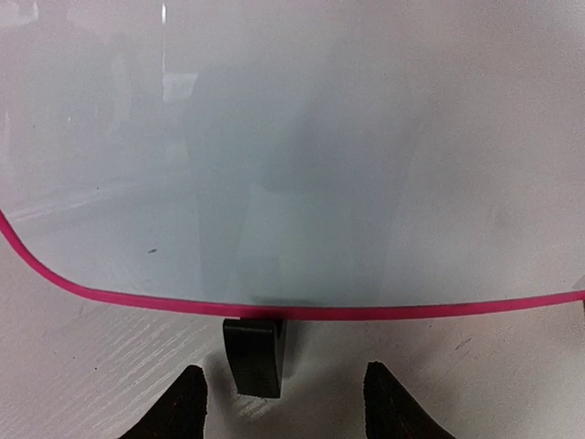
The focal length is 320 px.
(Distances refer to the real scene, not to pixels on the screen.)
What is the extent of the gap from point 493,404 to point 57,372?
0.578ft

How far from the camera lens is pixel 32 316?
0.350 feet

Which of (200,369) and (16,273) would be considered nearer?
(200,369)

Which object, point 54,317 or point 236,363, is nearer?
point 236,363

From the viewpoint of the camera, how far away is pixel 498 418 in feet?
0.28

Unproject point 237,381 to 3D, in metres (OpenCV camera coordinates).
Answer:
(-0.015, 0.050, 0.089)

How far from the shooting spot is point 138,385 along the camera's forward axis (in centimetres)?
9.7

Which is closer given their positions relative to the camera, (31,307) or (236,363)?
(236,363)

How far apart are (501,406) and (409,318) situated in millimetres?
56

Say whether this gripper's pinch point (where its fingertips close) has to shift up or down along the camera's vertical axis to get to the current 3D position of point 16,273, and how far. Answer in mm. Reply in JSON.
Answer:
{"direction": "up", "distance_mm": 25}

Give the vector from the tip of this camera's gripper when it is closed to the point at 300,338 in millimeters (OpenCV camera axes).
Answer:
(3, -10, 11)

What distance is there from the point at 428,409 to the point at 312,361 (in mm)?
47

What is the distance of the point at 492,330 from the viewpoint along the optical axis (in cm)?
10.1

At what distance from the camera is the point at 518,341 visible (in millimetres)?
98

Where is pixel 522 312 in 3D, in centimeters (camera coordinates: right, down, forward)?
(10.0, 3.9, 10.3)

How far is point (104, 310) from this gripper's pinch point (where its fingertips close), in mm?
78

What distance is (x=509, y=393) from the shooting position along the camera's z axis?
0.09 m

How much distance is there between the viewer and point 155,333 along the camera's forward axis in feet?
0.35

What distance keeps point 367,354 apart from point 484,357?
4.9cm

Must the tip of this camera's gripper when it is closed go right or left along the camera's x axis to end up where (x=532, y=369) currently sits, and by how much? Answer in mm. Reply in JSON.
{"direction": "right", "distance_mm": 100}

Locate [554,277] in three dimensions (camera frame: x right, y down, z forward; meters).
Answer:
(0.124, 0.026, 0.106)

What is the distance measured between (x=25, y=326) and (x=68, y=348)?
30 millimetres

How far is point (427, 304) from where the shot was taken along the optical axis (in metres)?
0.10

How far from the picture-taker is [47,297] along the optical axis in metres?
0.11

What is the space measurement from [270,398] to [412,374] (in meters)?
0.05
